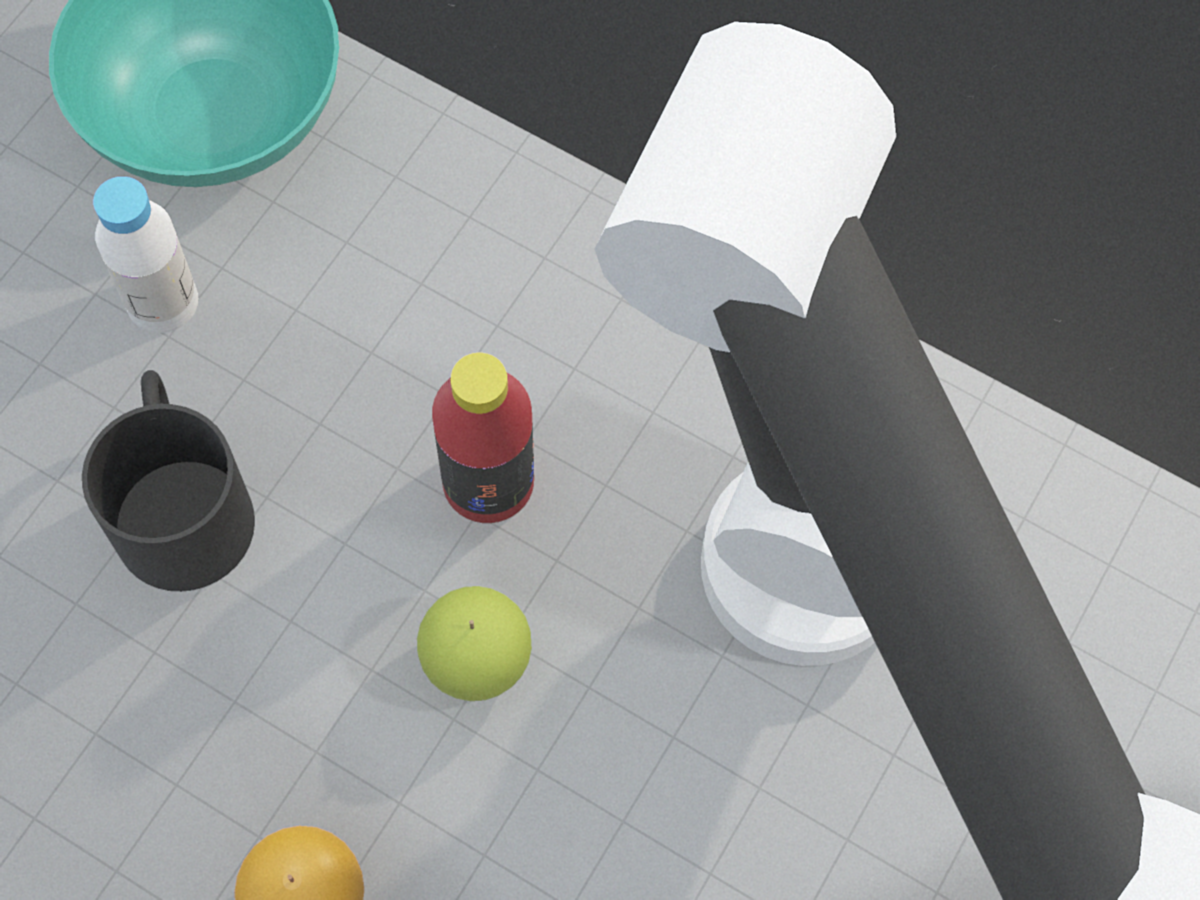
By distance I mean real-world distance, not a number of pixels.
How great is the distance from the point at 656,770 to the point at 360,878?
0.588 feet

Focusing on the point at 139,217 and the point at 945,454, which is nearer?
the point at 945,454

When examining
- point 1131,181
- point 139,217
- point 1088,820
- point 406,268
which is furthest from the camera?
point 1131,181

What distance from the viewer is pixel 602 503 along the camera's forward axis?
1.152 metres

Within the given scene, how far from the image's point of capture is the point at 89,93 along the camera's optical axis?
1.222 m

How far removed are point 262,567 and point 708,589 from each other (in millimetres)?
263

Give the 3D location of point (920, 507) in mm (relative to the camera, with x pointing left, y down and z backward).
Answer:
(-127, 23, -757)

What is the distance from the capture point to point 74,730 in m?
1.091

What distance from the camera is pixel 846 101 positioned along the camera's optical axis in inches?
30.19

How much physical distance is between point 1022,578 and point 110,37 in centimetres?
74.8

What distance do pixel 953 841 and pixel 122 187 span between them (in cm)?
59.8

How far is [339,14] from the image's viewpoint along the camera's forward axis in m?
2.265

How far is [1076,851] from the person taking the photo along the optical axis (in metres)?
0.757

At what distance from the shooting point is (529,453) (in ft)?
3.580

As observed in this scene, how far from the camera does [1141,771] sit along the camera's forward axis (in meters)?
1.094

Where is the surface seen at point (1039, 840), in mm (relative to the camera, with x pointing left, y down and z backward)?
(-174, 155, -759)

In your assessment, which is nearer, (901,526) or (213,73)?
(901,526)
